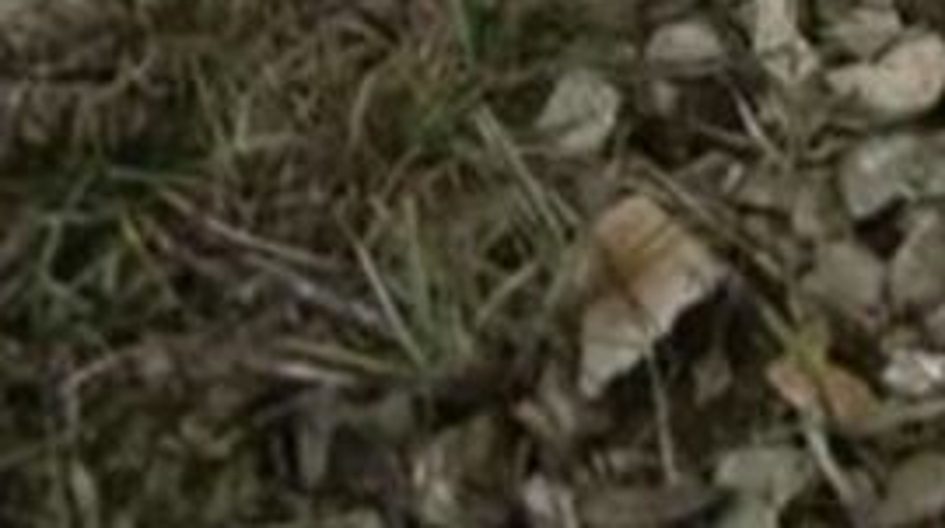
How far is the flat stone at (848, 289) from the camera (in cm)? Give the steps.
Edge pixels: (809, 267), (886, 310)
Physical size ≈ 2.8 cm
Apparent size = √((886 - 809)² + (310 - 267)²) = 88 px
Focal length ≈ 3880 px
Depth = focal length · physical size / apparent size = 3880 · 2.8 / 88 = 123.5 cm
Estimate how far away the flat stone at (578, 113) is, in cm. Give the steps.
Edge pixels: (578, 68), (578, 157)
Physical size ≈ 2.9 cm
Apparent size = 157 - 68 = 89 px
Depth = focal length · physical size / apparent size = 3880 · 2.9 / 89 = 126.4 cm
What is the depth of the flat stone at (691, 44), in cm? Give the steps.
Edge pixels: (644, 52), (729, 52)
Physical size ≈ 2.8 cm
Apparent size = 729 - 644 = 85 px
Depth = focal length · physical size / apparent size = 3880 · 2.8 / 85 = 127.8 cm
